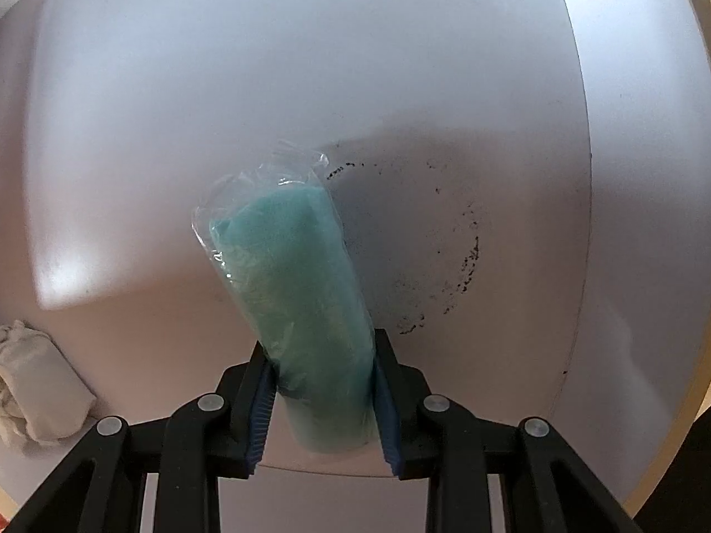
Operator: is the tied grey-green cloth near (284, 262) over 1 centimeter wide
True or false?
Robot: True
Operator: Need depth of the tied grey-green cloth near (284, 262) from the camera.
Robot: About 89 millimeters
